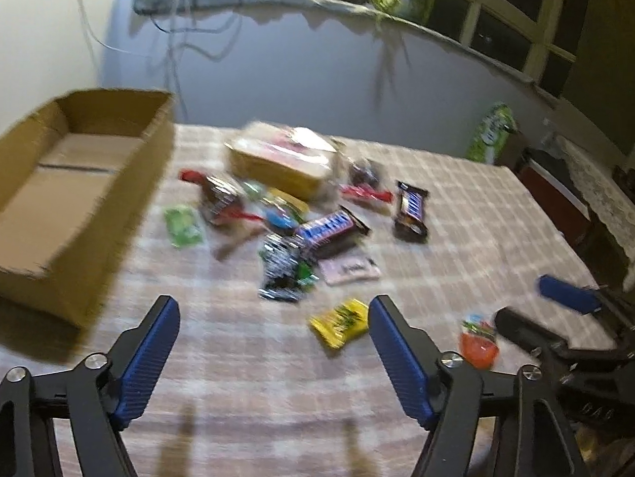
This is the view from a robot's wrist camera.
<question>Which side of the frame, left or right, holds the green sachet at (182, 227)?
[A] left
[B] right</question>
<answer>A</answer>
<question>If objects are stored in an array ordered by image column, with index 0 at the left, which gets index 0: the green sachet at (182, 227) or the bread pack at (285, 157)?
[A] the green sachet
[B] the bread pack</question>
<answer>A</answer>
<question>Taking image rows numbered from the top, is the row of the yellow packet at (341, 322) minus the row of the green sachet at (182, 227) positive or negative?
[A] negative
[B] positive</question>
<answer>B</answer>
